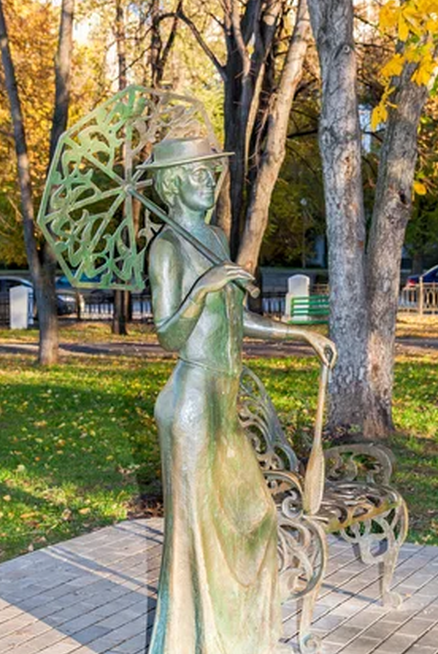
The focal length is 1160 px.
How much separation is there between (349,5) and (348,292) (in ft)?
8.20

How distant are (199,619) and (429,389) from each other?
932cm

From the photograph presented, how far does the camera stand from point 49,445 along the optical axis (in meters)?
10.8

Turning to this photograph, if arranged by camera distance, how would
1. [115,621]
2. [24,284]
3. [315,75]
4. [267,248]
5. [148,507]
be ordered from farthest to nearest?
[267,248], [24,284], [315,75], [148,507], [115,621]

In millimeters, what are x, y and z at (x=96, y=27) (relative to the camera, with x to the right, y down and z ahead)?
(-2616, -6365, 24763)

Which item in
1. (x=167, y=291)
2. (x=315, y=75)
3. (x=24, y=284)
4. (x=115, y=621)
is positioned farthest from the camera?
(x=24, y=284)

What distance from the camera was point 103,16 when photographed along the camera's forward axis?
2168 centimetres

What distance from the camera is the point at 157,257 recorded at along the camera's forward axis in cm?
479

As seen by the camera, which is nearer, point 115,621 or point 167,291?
point 167,291

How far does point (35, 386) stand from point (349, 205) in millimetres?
6224

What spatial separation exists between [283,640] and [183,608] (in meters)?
0.89

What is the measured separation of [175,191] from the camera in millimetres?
4901

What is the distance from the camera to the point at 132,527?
314 inches

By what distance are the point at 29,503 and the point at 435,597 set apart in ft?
11.1

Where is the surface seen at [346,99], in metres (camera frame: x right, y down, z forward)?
(1.11, -1.98, 10.09)

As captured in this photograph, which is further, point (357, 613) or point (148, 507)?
point (148, 507)

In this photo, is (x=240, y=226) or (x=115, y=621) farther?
(x=240, y=226)

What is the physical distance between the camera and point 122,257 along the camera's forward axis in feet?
17.1

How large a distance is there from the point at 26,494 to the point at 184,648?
13.4ft

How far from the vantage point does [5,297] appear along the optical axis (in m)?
34.1

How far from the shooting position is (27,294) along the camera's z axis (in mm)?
29487

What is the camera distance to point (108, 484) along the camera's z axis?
9183 millimetres

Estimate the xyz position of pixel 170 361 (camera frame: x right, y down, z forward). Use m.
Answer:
(-0.75, 0.53, 17.98)
